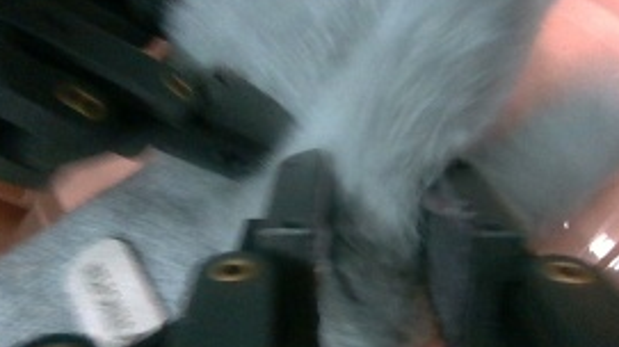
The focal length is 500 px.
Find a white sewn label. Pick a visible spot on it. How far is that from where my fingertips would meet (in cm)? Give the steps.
Where the fingertips would meet: at (360, 199), depth ~ 11.2 cm
White sewn label: at (117, 311), depth ~ 9.5 cm
Forward = object depth - fingertip depth = 9.5 - 11.2 = -1.7 cm
Right of the fingertips ~ -4.8 cm
Down from the fingertips ~ 2.0 cm
Straight-line distance = sqrt(forward**2 + right**2 + down**2) = sqrt((-1.7)**2 + (-4.8)**2 + 2.0**2) = 5.5 cm
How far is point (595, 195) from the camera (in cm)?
15.1
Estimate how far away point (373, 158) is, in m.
0.099
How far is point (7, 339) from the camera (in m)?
0.094
